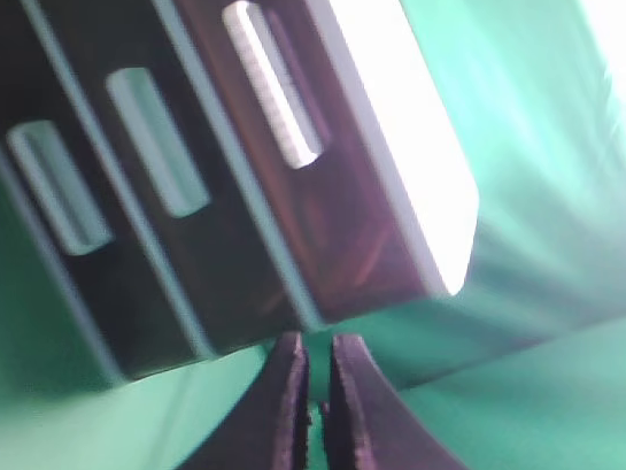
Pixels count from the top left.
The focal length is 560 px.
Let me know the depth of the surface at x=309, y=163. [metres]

Its depth is about 0.352 metres.

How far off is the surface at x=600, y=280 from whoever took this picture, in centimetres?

Around 50.8 centimetres.

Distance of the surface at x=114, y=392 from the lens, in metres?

About 0.458 metres from the camera.

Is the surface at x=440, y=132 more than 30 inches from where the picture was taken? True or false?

False.

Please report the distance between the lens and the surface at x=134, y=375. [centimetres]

About 45.6 centimetres from the camera.

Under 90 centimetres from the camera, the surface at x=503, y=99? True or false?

True.

